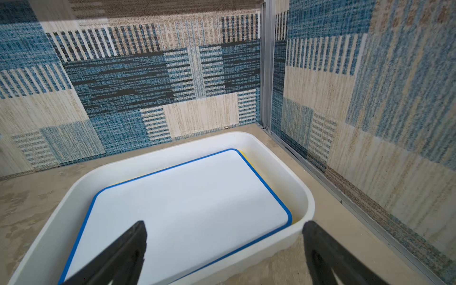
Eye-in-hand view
Operator: With 40 centimetres more along my pointing direction, would I still be short of the storage box at pixel (284, 167)? (yes/no)
Robot: No
Operator: So is the whiteboard at pixel (187, 197) left of the fingers, or right of them?
Robot: left
Operator: Give me the side offset to the storage box at pixel (284, 167), measured from the fingertips. Give it in centimeters. Just the number. Use signs: + is right.
Robot: 9.7
Operator: What is the forward (approach-axis) distance from the jaw tips to the whiteboard at pixel (187, 197) in centimeters? Just the number.
Robot: 15.9
